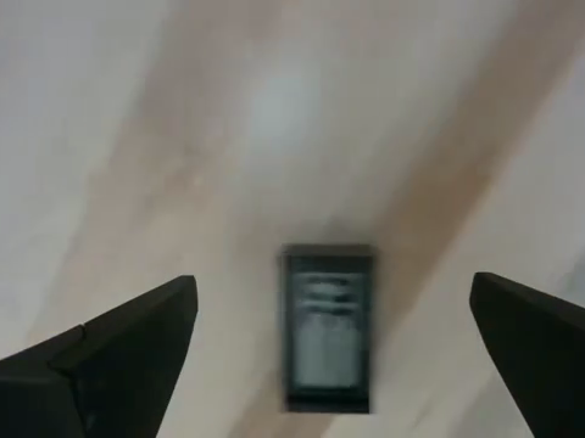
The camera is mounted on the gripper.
Operator: How far away does pixel (45, 332) sit from the point where this was shot in mm? Digits only.
Robot: 171
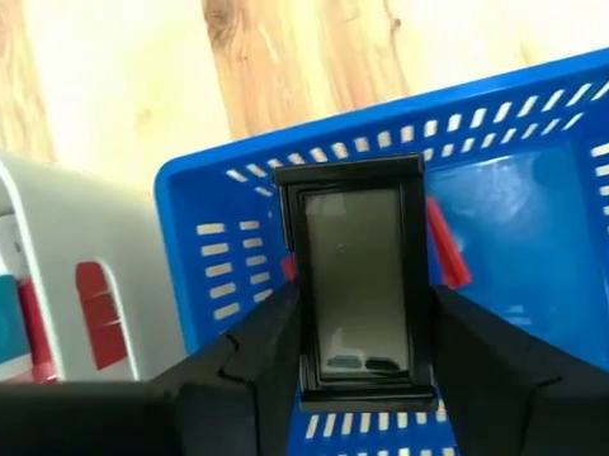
Operator: How far away does pixel (429, 39) sit from the point where this was shot in mm? Digits only.
Robot: 161
